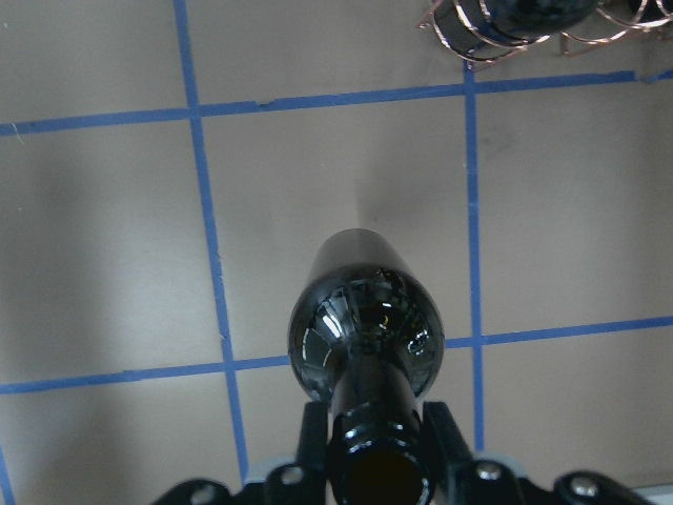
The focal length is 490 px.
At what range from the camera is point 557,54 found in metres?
0.429

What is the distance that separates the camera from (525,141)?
444 mm

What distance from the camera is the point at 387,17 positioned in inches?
16.36

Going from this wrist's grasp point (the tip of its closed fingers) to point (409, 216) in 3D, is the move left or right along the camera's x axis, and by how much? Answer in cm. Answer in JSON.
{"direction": "right", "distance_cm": 5.1}

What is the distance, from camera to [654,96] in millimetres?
441

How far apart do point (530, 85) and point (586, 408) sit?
1.084 ft

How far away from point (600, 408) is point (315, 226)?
1.155 ft

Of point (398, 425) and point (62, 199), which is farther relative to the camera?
point (62, 199)

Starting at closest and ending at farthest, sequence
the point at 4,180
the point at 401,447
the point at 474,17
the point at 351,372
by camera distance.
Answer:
the point at 401,447
the point at 351,372
the point at 474,17
the point at 4,180

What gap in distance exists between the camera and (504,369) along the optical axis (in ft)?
1.603

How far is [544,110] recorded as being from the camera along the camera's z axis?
1.440 ft

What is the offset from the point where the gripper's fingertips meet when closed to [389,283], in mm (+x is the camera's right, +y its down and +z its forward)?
(10, -45, 55)

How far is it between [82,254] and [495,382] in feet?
1.365

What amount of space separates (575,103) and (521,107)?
5.1cm

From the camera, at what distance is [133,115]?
42.1 cm

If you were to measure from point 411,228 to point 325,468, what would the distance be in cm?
35.3

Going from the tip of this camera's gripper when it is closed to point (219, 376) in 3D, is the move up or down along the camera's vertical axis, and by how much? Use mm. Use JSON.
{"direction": "down", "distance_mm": 64}

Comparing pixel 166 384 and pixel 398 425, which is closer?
pixel 398 425

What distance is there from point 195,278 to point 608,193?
39.6 cm

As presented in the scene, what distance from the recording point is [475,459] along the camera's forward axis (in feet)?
0.389

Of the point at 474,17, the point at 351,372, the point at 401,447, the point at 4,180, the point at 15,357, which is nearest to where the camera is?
the point at 401,447

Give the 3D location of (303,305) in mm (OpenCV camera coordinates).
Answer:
(-18, 26, 222)

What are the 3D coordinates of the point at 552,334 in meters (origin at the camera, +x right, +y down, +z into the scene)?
(0.209, 0.084, 0.483)

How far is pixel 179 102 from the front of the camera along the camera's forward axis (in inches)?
16.56

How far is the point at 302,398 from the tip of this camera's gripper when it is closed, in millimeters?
339

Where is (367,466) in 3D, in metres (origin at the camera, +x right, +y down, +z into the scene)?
(0.006, 0.055, 0.123)
